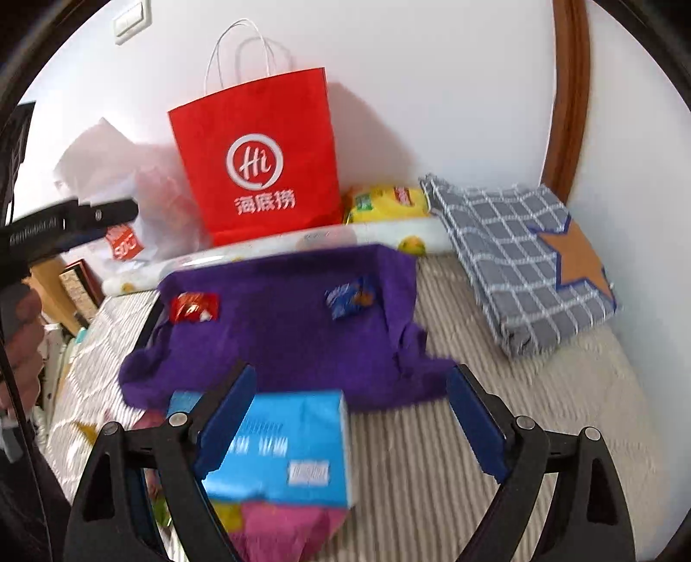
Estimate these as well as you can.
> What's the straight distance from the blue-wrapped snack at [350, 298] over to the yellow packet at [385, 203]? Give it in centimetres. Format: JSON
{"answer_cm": 19.4}
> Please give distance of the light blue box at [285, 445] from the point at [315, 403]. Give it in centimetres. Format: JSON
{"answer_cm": 3.9}
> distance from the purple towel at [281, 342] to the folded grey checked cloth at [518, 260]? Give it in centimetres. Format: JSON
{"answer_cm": 32.4}
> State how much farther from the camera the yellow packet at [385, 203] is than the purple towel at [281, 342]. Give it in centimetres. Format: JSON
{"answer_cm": 12.7}
